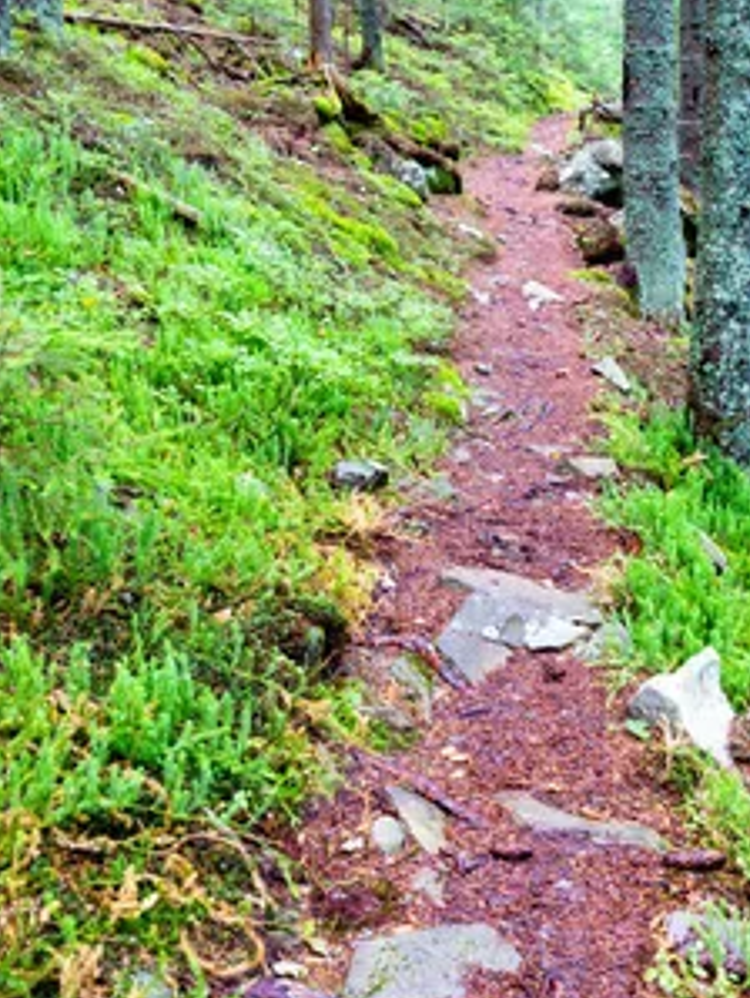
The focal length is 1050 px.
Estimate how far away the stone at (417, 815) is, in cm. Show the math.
Endpoints: (388, 785), (446, 849)
Actual size ≈ 28.0 cm
Size in pixels = √((446 - 388)² + (849 - 785)²) = 86 px
Distance = focal length × actual size / size in pixels = 1050 × 28.0 / 86 = 341.9 cm
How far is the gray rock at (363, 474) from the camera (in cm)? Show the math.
Endpoints: (330, 475), (390, 475)
Actual size ≈ 30.1 cm
Size in pixels = 390 - 330 = 60 px
Distance = focal length × actual size / size in pixels = 1050 × 30.1 / 60 = 526.8 cm
